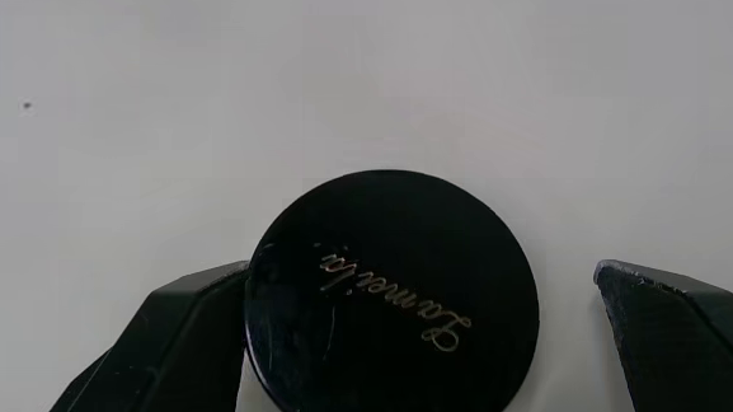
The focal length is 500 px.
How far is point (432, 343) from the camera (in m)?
0.08
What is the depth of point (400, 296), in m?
0.09
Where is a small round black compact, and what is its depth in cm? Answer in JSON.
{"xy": [393, 303], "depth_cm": 8.5}
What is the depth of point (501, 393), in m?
0.08
